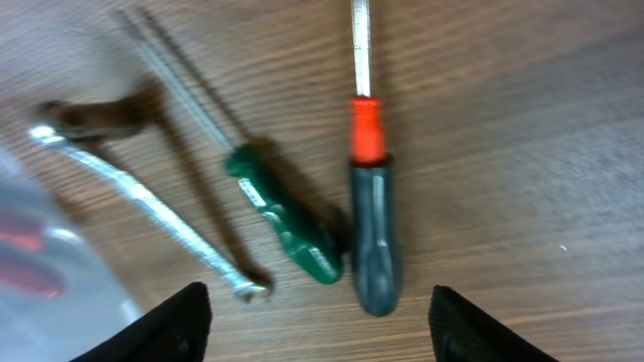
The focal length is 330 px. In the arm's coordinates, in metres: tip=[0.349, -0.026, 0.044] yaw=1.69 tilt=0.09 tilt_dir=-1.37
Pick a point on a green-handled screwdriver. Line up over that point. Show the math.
Green-handled screwdriver: at (309, 244)
Spot straight below the gripper: (331, 204)
Gap right in the image ≈ -0.007 m
Gap up in the image ≈ -0.010 m
Image right, in the arm's axes = (cos(yaw), sin(yaw)) = (cos(1.69), sin(1.69)) = (-0.119, 0.993)
Image up, in the arm's axes = (-sin(yaw), cos(yaw)) = (-0.993, -0.119)
Move = gap right · image right + gap up · image up = -0.007 · (-0.119, 0.993) + (-0.010) · (-0.993, -0.119) = (0.011, -0.006) m
New position = tip + move = (0.349, -0.026) + (0.011, -0.006) = (0.360, -0.032) m
Length of the move = √(0.011² + (-0.006)²) = 0.013 m
Lined up before moving (within 0.02 m)? 0.013 < 0.02, so yes
